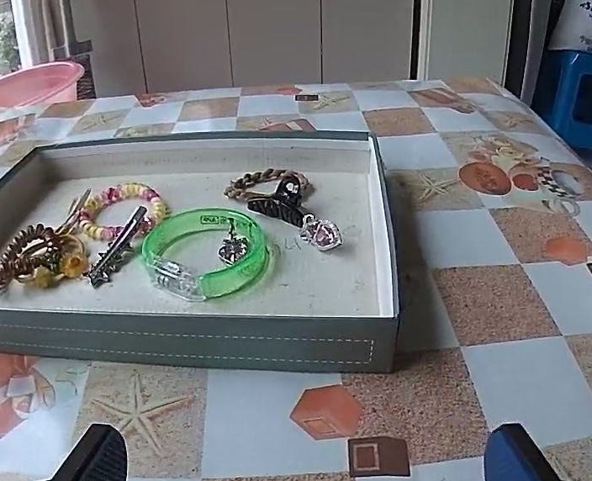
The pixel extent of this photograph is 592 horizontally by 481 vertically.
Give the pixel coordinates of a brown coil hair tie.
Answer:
(23, 254)

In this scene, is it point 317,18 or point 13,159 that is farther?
point 317,18

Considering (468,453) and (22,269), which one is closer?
(468,453)

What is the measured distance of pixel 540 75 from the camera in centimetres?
152.6

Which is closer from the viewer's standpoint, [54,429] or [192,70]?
[54,429]

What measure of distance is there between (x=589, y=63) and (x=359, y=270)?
158.2cm

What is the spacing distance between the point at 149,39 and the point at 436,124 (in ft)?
4.324

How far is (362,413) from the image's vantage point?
22.1 cm

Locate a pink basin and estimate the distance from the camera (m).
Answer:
[13, 90], 1.241 m

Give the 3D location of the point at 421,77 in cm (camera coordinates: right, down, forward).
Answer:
(38.7, -51.3, 152.7)

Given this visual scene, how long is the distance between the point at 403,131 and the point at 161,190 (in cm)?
23.1

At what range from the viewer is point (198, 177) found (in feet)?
1.335

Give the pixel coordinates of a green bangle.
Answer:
(205, 254)

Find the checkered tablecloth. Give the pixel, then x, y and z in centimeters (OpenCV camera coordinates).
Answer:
(317,442), at (0.9, 8.6, 20.9)

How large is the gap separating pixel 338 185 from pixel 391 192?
4.0cm

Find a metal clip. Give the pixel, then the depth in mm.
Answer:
[116, 249], 312 mm

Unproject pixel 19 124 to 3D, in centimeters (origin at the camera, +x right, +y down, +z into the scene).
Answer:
(-33.3, -14.8, 55.4)

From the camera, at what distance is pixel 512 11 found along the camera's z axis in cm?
135.3

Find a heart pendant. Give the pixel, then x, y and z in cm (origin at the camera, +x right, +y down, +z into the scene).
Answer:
[324, 233], at (1.7, -0.4, 31.5)

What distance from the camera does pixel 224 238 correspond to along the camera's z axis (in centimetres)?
32.9

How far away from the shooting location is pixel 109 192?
0.377 m

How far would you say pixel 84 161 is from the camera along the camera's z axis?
1.365 ft

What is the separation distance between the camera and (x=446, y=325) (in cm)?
26.6
